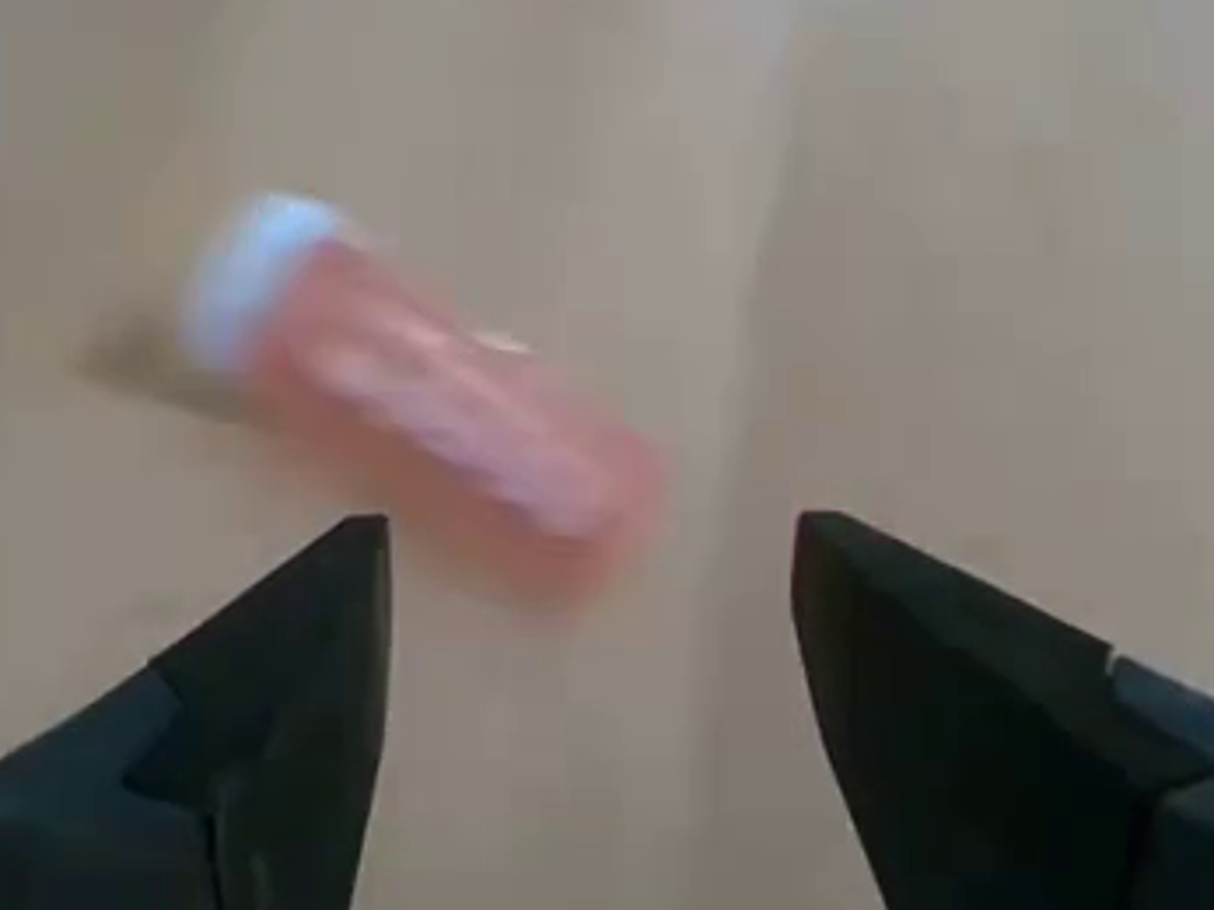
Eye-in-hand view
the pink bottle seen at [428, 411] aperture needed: 2.8 cm
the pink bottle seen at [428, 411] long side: 7.8 cm
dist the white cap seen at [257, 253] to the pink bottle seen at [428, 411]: 3.6 cm
